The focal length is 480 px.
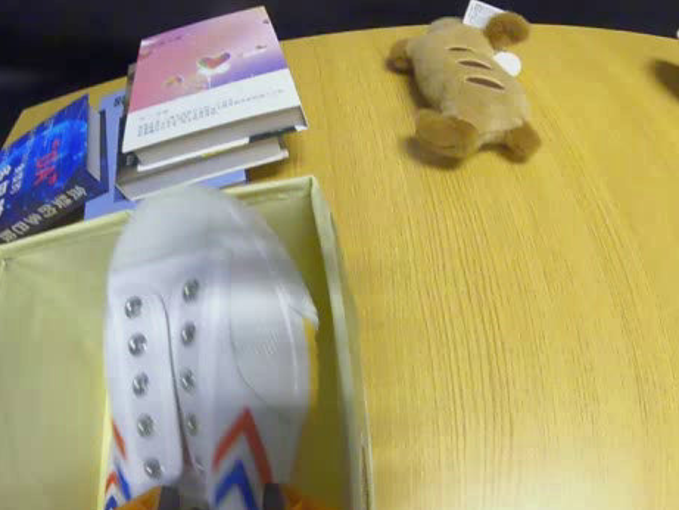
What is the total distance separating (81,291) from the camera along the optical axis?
0.275 metres

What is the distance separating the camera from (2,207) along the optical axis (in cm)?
42.8

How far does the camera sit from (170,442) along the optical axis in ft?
0.442

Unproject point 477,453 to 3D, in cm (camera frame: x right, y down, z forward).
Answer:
(9.8, 14.3, 28.6)

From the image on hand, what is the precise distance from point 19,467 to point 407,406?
251 mm

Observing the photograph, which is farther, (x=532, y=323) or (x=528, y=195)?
(x=528, y=195)

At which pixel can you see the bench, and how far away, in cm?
(591,342), 32.2 cm

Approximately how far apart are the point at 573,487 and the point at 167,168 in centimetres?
43.0

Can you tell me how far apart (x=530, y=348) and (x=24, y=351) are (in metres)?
0.337

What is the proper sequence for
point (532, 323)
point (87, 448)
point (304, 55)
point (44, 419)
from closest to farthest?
point (44, 419) < point (87, 448) < point (532, 323) < point (304, 55)

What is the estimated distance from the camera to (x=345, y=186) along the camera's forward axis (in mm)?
446

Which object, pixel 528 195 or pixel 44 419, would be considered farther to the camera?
pixel 528 195

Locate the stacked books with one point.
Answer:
[209, 98]

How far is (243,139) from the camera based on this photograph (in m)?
0.397

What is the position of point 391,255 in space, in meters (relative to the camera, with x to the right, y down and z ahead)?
(0.042, 0.000, 0.393)

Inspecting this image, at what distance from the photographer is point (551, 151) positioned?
444mm

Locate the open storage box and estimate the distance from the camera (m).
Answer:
(3, 403), 0.203 m

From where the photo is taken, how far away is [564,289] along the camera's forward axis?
35.2cm

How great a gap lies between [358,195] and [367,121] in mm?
121

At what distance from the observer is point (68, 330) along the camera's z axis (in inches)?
11.14
